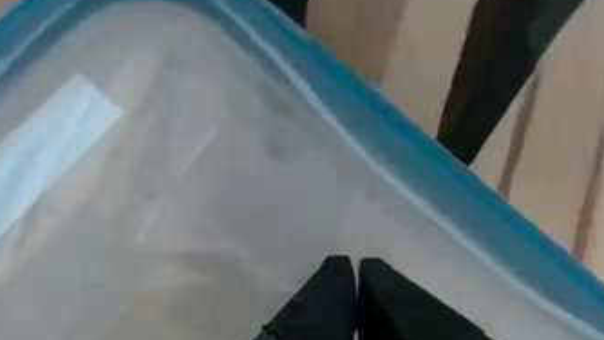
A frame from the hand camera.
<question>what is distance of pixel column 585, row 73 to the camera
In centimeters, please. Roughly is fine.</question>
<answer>18 cm</answer>
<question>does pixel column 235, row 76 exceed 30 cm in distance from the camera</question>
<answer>No</answer>
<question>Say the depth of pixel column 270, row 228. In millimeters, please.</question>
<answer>160 mm</answer>
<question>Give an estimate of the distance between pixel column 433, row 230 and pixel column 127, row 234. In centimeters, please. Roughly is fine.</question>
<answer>8 cm</answer>
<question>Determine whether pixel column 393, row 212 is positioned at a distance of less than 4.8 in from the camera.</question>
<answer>No</answer>
